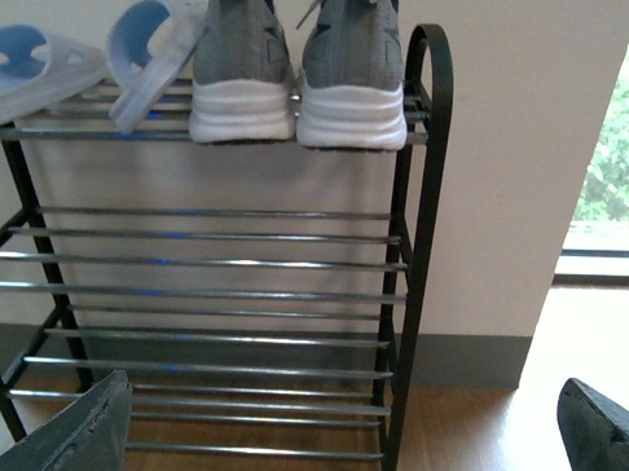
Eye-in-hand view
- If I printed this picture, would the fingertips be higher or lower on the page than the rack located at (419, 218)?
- The fingertips are lower in the picture.
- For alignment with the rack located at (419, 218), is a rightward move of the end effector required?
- Yes.
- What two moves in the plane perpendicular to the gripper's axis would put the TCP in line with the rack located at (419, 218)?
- The gripper should go 9 cm right and 10 cm down.
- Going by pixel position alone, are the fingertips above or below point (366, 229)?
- In the picture, the fingertips are below point (366, 229).
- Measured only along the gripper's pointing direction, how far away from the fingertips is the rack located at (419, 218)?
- 32 cm more.
